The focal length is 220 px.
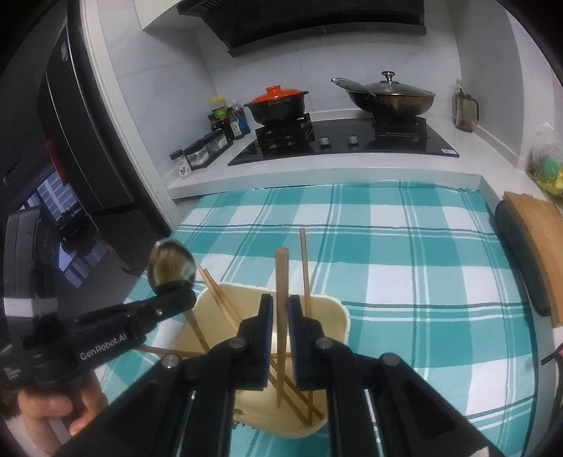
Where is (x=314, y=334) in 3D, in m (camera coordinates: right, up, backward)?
(0.016, -0.039, -0.086)

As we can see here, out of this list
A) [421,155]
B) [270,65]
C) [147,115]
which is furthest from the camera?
[270,65]

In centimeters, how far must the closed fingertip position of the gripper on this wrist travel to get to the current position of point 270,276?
25.5

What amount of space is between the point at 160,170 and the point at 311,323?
81.4 centimetres

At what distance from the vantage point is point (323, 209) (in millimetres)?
480

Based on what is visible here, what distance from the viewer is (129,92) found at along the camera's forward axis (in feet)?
1.594

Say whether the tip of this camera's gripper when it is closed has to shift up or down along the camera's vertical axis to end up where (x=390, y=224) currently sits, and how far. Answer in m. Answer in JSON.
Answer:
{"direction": "up", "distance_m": 0.074}

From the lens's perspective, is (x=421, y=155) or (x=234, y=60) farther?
(x=234, y=60)

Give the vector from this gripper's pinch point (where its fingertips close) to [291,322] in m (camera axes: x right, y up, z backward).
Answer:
(0.005, 0.000, 0.033)

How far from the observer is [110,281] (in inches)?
70.49

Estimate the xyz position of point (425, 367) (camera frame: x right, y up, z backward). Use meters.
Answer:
(0.192, -0.161, -0.196)

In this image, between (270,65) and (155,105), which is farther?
(270,65)

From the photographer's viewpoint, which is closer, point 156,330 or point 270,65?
point 156,330

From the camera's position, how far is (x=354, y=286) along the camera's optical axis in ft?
1.061

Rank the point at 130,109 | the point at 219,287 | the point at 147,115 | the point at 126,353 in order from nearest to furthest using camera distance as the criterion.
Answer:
the point at 219,287
the point at 126,353
the point at 130,109
the point at 147,115

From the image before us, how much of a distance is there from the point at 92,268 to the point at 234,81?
112.28 inches

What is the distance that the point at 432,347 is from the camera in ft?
0.692

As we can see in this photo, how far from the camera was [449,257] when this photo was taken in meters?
0.295

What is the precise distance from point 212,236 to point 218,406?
19.69 inches

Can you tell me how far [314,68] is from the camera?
2.404 feet

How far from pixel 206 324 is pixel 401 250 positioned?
333mm

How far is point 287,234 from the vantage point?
17.78 inches

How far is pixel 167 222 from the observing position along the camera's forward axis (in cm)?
77.6

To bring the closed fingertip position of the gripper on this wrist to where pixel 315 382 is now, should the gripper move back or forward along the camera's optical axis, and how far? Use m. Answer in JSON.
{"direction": "back", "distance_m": 0.063}

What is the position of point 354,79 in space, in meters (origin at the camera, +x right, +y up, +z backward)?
(0.344, 0.736, -0.720)

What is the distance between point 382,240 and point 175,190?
0.704m

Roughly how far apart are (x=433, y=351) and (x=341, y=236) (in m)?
0.269
